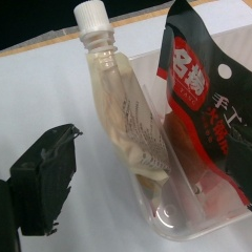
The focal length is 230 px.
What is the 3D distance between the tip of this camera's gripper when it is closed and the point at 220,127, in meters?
0.046

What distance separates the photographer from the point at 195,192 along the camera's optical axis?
0.544 feet

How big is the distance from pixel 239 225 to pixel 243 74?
0.535 ft

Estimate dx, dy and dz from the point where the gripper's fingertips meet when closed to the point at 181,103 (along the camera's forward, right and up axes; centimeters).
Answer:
(4.6, 2.7, 2.2)

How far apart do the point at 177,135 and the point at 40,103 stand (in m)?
0.193

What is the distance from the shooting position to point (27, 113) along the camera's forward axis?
0.286m

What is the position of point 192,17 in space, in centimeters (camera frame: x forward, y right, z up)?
(12.0, 3.6, 5.8)

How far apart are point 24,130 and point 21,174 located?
8.94 inches

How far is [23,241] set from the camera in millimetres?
213

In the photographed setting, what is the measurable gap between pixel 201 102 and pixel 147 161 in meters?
0.055

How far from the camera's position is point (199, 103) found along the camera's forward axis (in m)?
0.144

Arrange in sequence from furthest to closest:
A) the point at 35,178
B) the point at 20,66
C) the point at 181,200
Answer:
the point at 20,66, the point at 181,200, the point at 35,178

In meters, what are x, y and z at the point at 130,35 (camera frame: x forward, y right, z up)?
(0.354, 0.008, 0.141)

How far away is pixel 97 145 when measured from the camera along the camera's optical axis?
25.8cm

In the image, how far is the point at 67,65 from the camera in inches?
12.76

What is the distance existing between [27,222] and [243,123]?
10.2 centimetres

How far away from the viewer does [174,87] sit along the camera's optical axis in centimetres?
15.8

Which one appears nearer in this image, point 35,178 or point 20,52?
point 35,178

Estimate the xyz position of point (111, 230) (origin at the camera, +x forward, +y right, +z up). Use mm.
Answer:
(213, -13, -97)

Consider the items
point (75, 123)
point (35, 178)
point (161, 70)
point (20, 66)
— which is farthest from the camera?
point (20, 66)

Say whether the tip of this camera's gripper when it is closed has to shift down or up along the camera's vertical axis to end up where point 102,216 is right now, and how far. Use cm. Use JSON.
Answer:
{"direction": "down", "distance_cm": 8.1}

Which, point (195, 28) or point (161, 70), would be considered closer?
point (195, 28)

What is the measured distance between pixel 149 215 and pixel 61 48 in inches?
10.51

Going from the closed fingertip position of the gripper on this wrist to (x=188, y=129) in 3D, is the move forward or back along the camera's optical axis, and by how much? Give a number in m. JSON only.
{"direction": "forward", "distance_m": 0.046}

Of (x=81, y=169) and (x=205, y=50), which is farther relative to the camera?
(x=81, y=169)

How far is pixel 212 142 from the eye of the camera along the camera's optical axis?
0.445ft

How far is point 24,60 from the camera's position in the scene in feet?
1.101
